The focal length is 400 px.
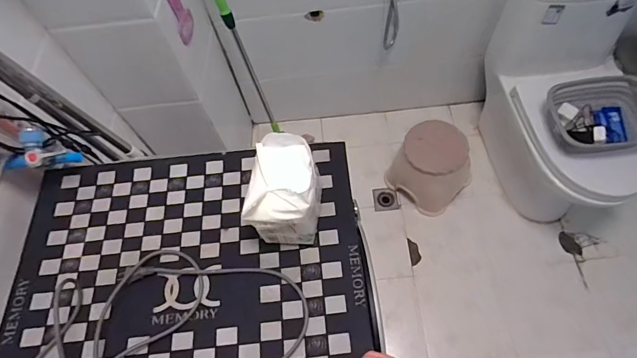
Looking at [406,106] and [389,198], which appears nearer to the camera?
[389,198]

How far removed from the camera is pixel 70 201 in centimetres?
77.8

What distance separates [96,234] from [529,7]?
143.6 centimetres

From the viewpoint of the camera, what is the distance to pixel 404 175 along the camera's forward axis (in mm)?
1724

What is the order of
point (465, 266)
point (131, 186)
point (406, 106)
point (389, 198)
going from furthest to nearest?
1. point (406, 106)
2. point (389, 198)
3. point (465, 266)
4. point (131, 186)

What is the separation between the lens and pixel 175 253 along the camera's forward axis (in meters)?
0.713

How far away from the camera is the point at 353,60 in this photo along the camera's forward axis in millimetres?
1647

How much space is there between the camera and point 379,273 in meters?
1.563

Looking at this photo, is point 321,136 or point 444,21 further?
point 321,136

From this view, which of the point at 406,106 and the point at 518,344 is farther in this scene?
the point at 406,106

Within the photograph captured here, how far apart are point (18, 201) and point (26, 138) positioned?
14.3 cm

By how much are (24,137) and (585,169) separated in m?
1.464

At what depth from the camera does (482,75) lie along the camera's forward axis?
1707mm

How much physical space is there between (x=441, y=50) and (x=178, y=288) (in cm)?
156.7

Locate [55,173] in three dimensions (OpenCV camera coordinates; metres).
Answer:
(-0.522, -0.011, 0.804)

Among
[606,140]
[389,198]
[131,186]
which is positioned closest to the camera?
[131,186]

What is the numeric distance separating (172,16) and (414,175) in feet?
3.622

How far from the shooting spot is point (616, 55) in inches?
61.94

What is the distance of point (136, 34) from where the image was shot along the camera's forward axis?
104.9 cm

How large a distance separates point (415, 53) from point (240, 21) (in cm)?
83.2

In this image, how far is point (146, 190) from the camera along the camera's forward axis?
2.577 ft

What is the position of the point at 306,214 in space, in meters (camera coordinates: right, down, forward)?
(-0.019, 0.054, 0.611)

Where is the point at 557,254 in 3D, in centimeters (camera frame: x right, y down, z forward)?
(96.7, 30.6, 157.4)
